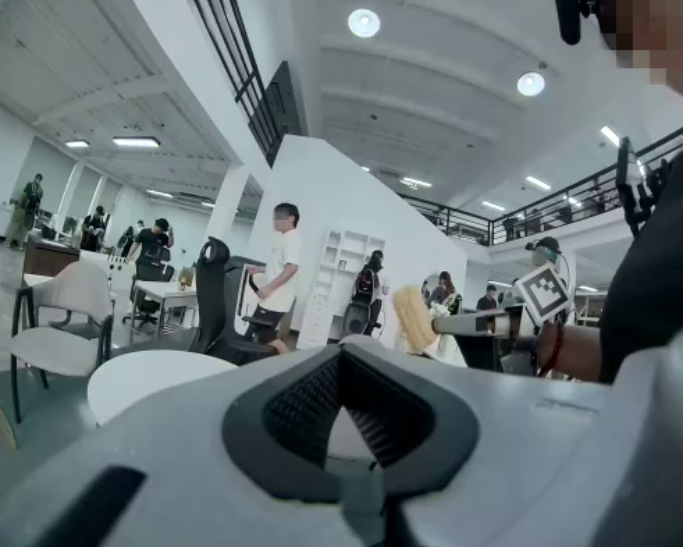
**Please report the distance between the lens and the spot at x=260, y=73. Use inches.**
89.8 in

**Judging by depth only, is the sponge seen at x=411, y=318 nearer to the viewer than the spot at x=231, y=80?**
yes

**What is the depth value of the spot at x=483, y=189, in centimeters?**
594.1 cm

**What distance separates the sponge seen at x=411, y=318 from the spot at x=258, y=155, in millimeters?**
3473 mm

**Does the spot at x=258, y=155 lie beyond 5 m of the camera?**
no

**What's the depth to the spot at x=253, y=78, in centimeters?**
212.5 cm

